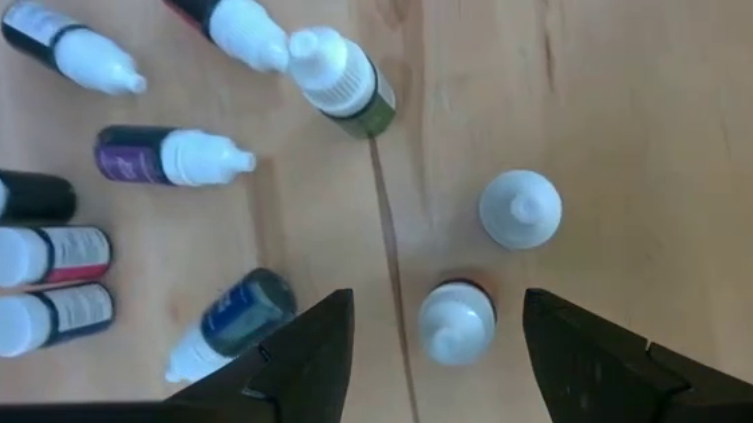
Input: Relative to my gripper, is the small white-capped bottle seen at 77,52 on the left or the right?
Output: left
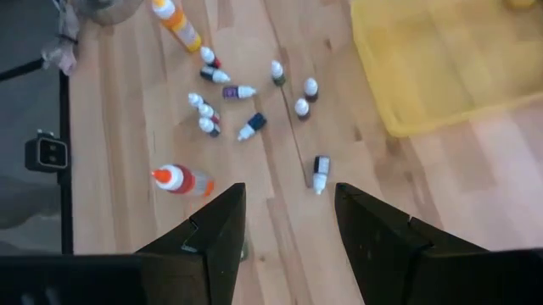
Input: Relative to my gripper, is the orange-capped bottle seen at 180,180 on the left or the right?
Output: left
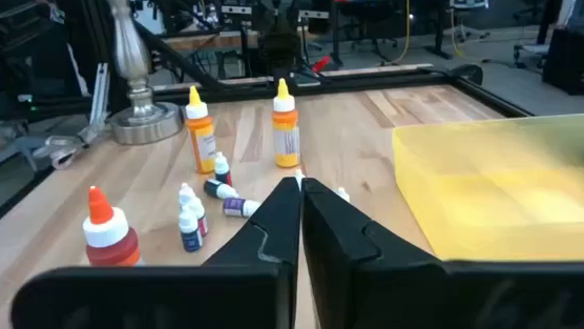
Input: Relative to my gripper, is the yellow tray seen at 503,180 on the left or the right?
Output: right
